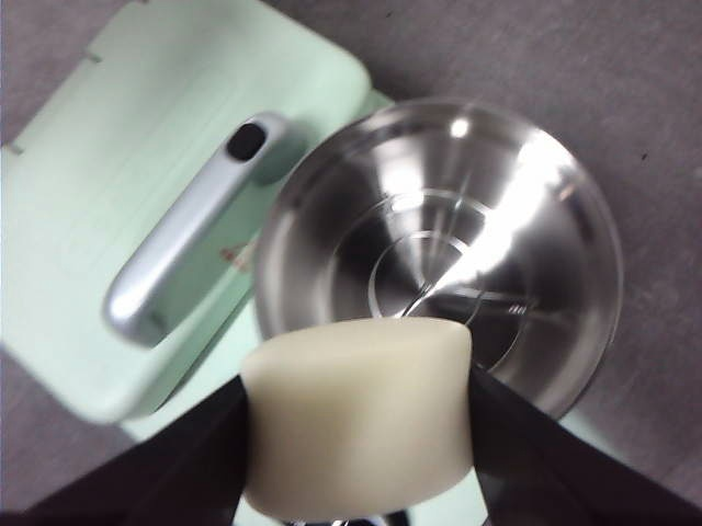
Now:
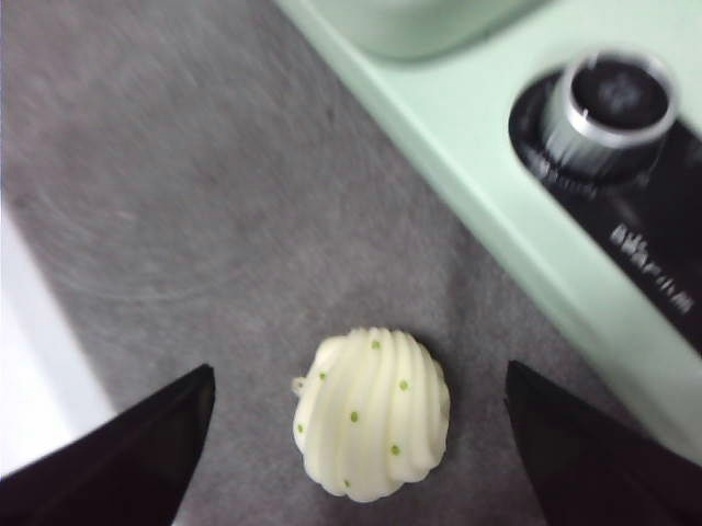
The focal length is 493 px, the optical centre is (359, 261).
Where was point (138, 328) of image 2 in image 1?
out of view
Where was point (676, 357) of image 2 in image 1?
out of view
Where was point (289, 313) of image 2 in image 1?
out of view
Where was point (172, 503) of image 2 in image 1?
on the gripper
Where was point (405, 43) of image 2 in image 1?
[133, 418]
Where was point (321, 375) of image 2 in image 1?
out of view
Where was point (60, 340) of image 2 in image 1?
out of view
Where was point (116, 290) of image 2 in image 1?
out of view
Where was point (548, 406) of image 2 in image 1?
on the gripper
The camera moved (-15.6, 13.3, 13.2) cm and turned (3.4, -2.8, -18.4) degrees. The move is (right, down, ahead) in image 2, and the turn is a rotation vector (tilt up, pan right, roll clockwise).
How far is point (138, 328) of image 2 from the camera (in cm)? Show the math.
Same point in image 1: out of view, so can't triangulate
Depth by eye ≈ 20.3 cm
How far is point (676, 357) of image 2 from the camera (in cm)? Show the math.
Same point in image 1: out of view, so can't triangulate
Depth by eye ≈ 13.5 cm
